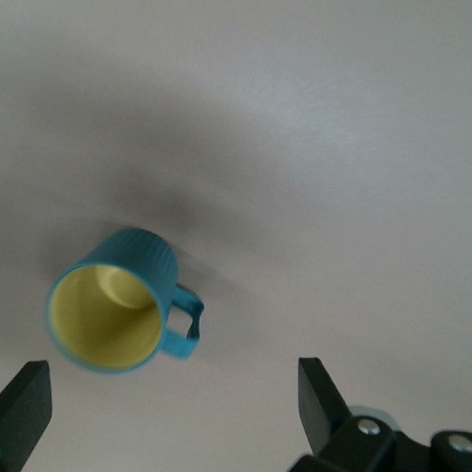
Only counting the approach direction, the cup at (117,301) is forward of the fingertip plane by 0.200 meters.
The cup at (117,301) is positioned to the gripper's left.
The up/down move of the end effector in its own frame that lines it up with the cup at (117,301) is 0.040 meters down.
